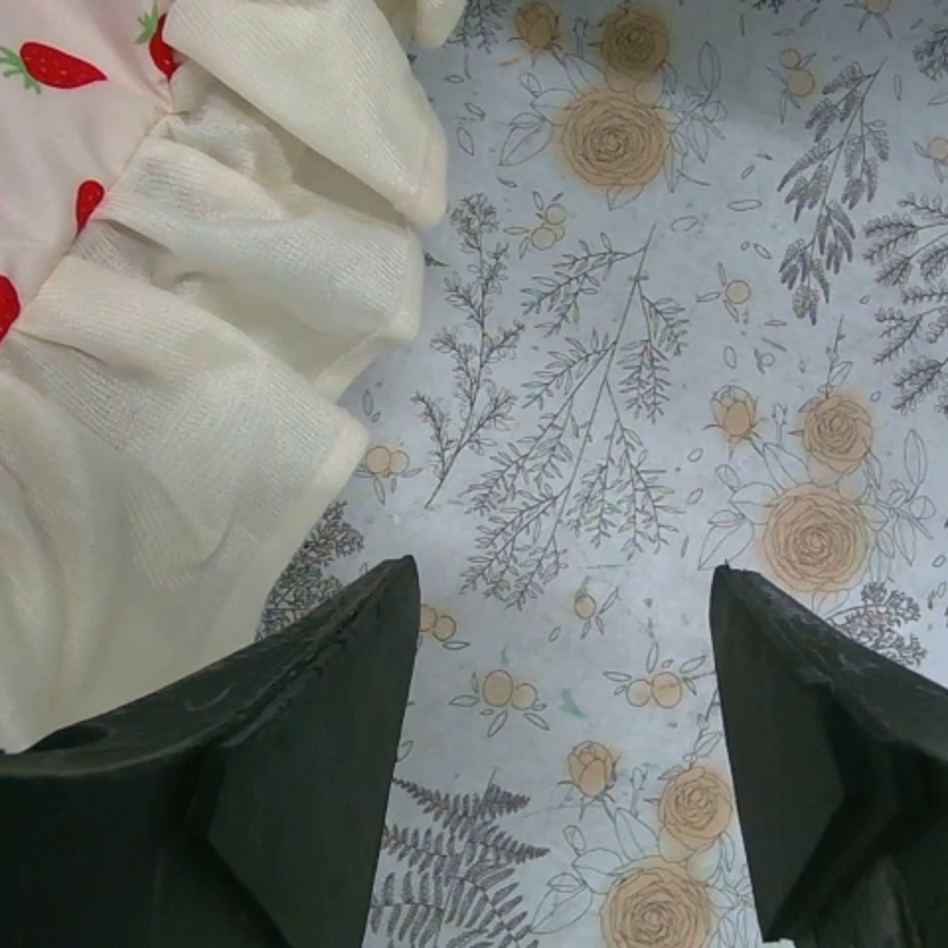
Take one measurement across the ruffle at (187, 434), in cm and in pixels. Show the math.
True size ≈ 7.9 cm
Edges: (14, 326), (317, 516)
Size in the image = √((317 - 14)² + (516 - 326)²) = 358 px
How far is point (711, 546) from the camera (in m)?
0.31
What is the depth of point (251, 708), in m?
0.08
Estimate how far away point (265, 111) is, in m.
0.19
